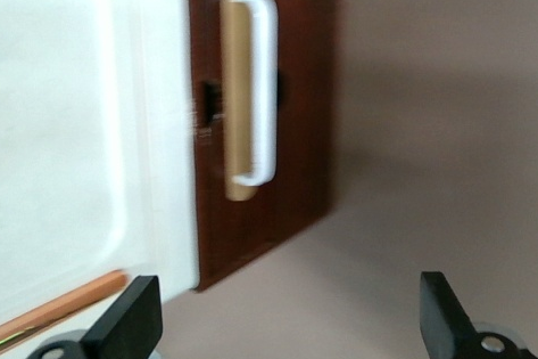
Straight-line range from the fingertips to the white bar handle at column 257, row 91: twenty-two centimetres.
